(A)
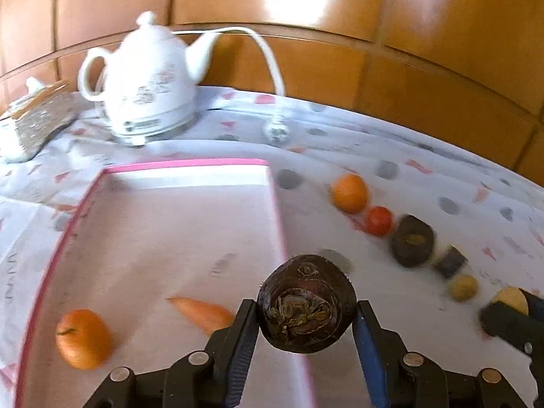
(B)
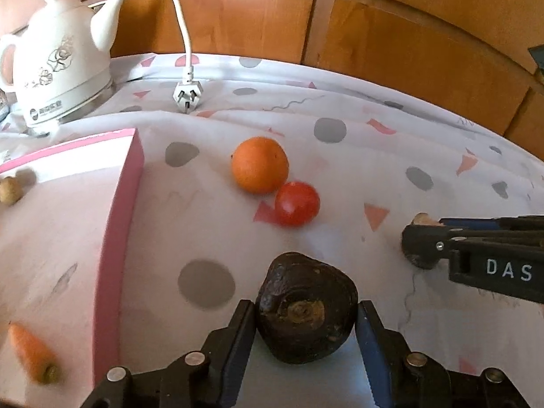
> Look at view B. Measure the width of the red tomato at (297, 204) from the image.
Side to side, the width of the red tomato at (297, 204) is about 2.8 cm.
